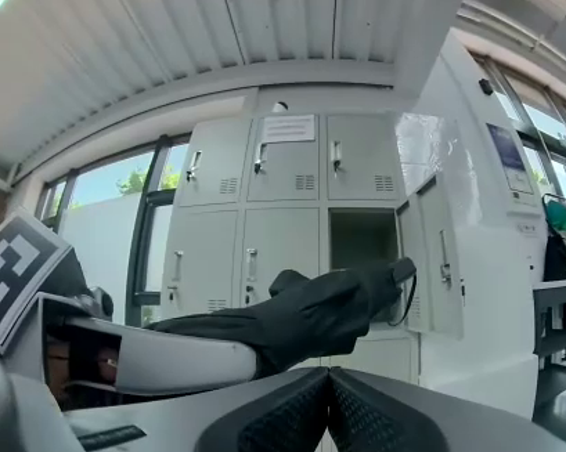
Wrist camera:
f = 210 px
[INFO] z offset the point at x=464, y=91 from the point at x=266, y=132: 453 mm
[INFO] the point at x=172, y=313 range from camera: 663 mm
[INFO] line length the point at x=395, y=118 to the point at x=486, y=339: 955 mm
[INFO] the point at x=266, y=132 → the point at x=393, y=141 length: 517 mm
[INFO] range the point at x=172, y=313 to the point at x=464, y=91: 2574 mm
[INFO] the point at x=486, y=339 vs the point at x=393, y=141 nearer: The point at x=486, y=339
